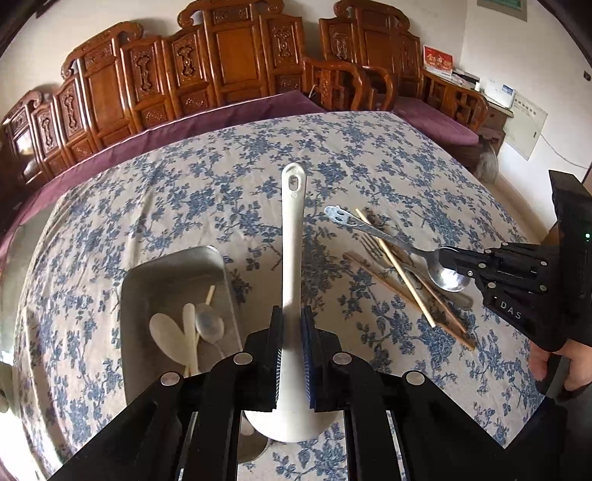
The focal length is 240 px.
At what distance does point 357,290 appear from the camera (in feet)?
0.847

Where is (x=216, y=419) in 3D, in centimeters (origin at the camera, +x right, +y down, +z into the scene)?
(-2.0, 4.5, 4.4)

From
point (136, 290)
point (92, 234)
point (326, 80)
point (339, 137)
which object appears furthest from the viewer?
point (326, 80)

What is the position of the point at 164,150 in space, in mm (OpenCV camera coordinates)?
(-323, -229, 492)

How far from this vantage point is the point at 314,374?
2.65 inches

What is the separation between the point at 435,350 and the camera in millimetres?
207

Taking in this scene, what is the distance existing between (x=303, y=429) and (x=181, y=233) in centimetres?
30.3

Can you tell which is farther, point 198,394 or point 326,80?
point 326,80

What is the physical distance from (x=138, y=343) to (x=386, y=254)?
1.011 ft

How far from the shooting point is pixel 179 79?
0.844 m

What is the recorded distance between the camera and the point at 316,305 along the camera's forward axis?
0.814 feet

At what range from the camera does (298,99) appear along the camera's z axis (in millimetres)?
965

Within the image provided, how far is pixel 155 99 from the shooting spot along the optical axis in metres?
0.855

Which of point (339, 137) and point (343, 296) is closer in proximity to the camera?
point (343, 296)

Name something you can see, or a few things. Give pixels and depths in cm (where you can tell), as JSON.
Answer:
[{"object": "spoon", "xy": [385, 235]}, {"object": "grey utensil bin", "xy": [137, 285], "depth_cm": 21.9}, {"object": "chopsticks", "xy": [400, 270], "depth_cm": 26.4}, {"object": "white plastic ladle", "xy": [293, 239], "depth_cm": 11.7}]

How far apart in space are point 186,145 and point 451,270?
577mm

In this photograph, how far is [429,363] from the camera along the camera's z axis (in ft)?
0.652

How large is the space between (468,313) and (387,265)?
0.424 ft
